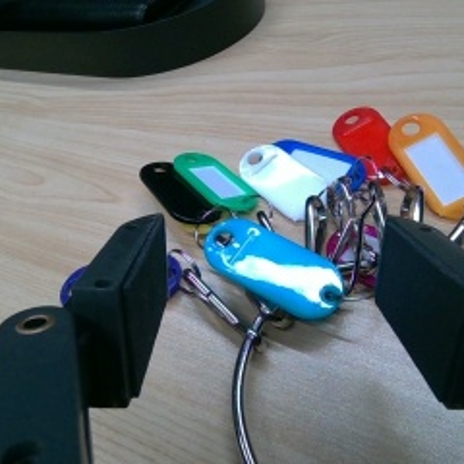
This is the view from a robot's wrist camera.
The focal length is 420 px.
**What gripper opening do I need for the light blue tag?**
2.0 cm.

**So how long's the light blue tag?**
4.7 cm.

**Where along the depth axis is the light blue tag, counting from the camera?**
13.2 cm.

